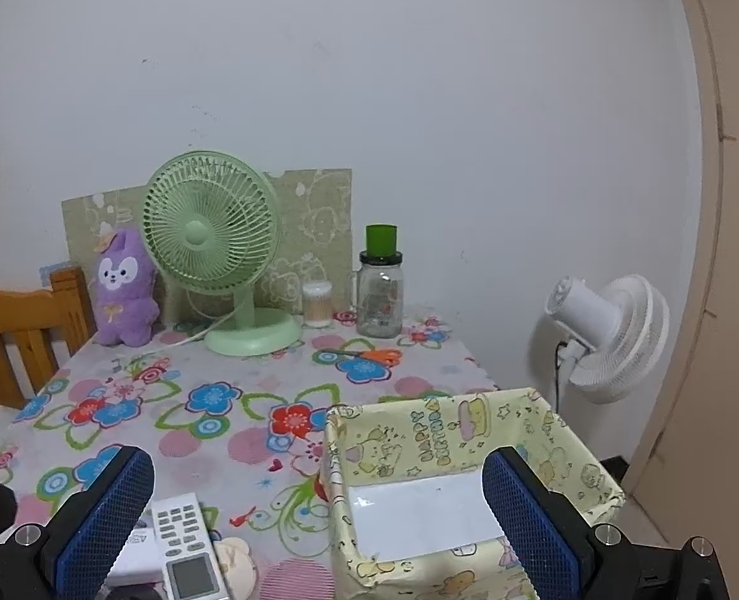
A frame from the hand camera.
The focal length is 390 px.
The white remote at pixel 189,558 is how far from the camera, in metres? Around 0.222 metres
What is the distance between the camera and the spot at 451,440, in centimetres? Around 33.0 centimetres
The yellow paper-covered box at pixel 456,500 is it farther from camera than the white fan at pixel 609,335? No
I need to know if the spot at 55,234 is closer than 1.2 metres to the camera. Yes
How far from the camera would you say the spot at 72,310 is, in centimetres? Around 63.7 centimetres
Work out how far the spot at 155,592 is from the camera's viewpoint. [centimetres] Around 20.5 centimetres
